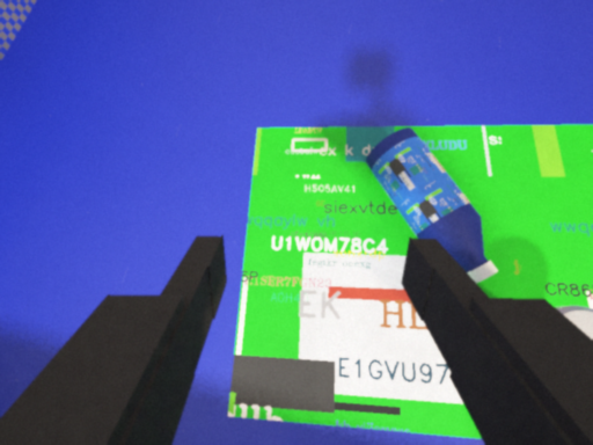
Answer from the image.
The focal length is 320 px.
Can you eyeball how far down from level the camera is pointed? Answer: ~72°
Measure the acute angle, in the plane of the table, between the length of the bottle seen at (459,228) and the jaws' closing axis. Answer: ~62°
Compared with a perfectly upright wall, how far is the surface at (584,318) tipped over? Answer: ~90°
